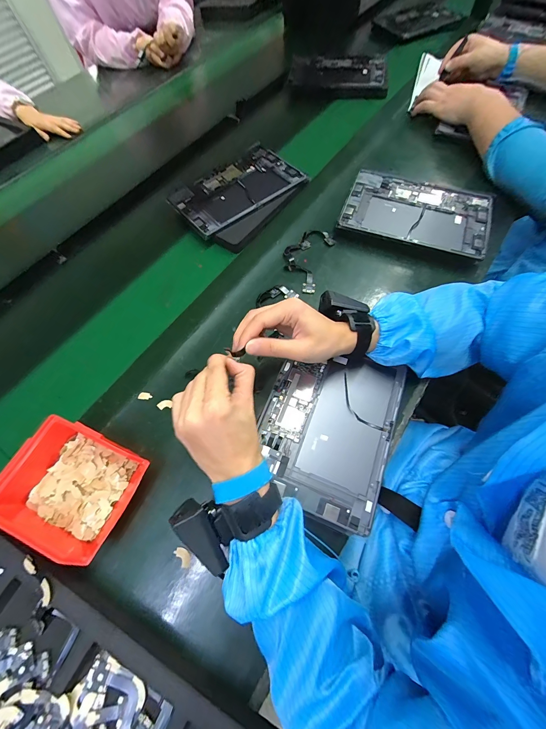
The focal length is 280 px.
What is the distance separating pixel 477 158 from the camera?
53.9cm

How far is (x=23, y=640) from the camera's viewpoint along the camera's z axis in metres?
0.302

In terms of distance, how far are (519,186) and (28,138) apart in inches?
44.08

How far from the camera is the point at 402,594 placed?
39.4 cm

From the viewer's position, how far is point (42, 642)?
0.300 metres

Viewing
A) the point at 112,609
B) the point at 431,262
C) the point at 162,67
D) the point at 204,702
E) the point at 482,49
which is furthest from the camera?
the point at 162,67

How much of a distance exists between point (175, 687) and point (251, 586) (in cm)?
13.2

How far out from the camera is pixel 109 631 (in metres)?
0.288

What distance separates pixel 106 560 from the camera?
1.121 feet

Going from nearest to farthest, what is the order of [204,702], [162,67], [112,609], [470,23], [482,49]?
[204,702], [112,609], [482,49], [470,23], [162,67]

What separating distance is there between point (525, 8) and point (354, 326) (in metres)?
0.830

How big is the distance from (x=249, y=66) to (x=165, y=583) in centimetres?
165.0

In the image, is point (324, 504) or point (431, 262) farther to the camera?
point (431, 262)

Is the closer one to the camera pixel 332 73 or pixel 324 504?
pixel 324 504

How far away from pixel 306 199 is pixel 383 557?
643 millimetres

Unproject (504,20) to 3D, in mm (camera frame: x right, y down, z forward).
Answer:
(525, -778, 639)

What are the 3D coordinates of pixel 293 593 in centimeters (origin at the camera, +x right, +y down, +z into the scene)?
(1.8, 20.0, 24.7)

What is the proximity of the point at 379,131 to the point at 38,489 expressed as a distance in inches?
33.89

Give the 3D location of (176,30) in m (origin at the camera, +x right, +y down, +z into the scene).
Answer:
(-0.286, -0.986, 0.834)

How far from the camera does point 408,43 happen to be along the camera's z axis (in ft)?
2.274

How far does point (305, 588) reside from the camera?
0.250 m

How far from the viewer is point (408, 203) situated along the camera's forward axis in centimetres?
52.4

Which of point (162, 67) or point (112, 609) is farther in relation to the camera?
point (162, 67)
